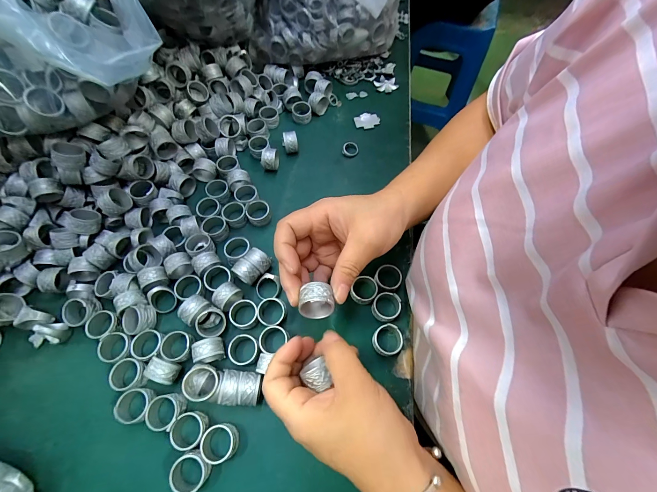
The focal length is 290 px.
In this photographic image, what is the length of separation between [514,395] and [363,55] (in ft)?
1.56

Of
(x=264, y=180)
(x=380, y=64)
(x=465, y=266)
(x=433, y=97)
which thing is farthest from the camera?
(x=433, y=97)

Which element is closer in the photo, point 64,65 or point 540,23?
point 64,65

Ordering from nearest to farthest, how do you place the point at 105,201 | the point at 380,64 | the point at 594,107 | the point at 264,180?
the point at 594,107
the point at 105,201
the point at 264,180
the point at 380,64

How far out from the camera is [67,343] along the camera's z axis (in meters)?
0.29

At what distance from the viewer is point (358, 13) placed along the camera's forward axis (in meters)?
0.36

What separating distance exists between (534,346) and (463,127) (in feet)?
0.75

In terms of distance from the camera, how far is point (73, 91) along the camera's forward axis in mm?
289

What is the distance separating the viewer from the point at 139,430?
254 millimetres

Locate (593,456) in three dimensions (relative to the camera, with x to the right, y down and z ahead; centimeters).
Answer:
(10.7, 8.5, 11.5)

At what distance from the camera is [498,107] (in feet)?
0.84

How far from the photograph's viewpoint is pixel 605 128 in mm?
140

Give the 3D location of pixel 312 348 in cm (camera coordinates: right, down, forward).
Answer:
(-1.3, 8.6, 24.1)

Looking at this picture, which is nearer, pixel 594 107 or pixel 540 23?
pixel 594 107

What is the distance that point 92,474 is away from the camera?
0.788 ft

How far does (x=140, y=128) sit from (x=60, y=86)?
71mm

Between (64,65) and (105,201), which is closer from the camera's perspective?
(64,65)

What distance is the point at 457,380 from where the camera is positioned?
7.05 inches

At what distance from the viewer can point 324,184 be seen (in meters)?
0.38

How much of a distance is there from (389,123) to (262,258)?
0.902 feet

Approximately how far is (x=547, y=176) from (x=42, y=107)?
433 mm

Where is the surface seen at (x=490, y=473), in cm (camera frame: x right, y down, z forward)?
(8.6, 12.1, 15.1)

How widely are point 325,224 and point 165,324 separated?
0.20 meters
